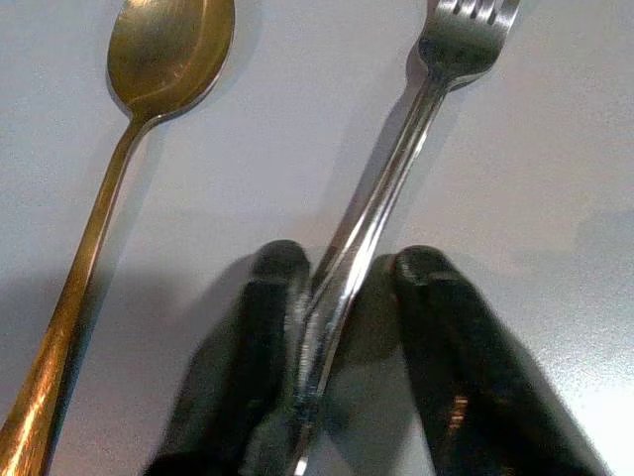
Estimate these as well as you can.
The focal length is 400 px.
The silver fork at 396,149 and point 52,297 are 0.102 meters apart.
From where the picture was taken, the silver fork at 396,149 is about 0.108 meters away.
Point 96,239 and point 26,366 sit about 0.036 meters from each other.
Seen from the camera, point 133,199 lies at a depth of 0.116 meters.
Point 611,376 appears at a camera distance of 0.095 meters.
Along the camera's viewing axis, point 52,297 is 0.108 meters out.
